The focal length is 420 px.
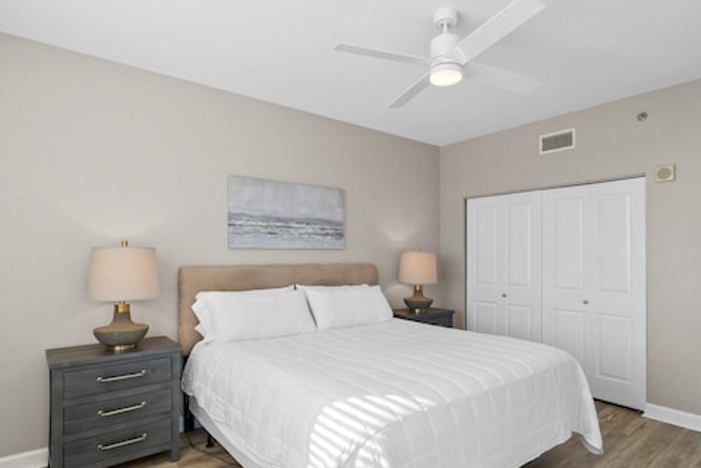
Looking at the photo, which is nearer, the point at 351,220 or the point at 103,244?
the point at 103,244

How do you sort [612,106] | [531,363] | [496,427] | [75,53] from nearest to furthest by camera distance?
1. [496,427]
2. [531,363]
3. [75,53]
4. [612,106]

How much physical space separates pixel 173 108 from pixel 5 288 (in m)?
1.63

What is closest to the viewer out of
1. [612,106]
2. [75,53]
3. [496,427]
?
[496,427]

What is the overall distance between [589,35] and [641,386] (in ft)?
9.14

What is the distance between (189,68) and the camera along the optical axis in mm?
3070

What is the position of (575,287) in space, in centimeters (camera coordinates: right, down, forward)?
(211, 51, 388)

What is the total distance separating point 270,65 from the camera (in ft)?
9.88

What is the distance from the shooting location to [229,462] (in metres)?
2.59

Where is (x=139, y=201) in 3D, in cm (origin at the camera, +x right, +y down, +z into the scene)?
(-151, -23, 303)

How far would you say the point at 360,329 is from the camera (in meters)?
3.31

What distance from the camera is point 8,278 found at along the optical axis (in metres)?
2.53

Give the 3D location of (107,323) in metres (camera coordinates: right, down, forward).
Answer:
(-1.66, 0.62, 2.83)

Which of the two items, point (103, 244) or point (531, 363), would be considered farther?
point (103, 244)

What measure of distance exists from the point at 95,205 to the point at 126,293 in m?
0.73

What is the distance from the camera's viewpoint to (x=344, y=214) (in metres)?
4.17

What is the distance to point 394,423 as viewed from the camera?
159 cm

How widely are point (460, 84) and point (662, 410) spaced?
3.06 m

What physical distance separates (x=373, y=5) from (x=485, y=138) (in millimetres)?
2718

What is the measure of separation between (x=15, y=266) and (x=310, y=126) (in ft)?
8.24

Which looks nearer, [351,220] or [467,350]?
[467,350]

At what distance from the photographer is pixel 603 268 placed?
3.69 meters

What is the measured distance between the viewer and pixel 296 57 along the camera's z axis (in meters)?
2.90
